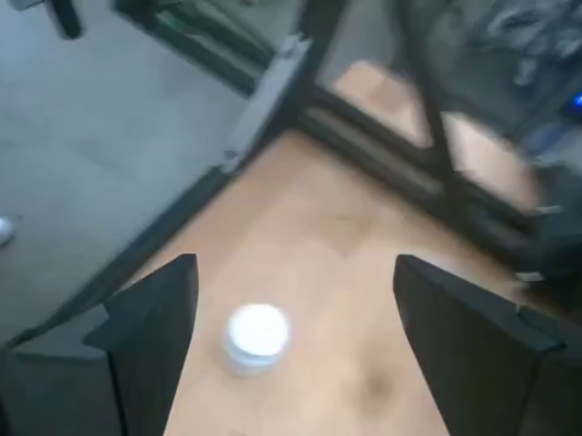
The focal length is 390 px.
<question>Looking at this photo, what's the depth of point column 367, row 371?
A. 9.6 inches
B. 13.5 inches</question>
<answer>B</answer>
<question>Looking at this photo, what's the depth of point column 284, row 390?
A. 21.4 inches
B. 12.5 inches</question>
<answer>B</answer>
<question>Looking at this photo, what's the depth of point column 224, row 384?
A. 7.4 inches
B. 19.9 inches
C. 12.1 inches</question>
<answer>C</answer>
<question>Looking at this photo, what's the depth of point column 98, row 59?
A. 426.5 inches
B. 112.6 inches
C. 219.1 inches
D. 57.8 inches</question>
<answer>D</answer>
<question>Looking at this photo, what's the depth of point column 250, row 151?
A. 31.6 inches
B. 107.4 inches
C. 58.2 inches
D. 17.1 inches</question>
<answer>D</answer>
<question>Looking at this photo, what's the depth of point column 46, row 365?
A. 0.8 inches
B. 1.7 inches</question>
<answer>B</answer>
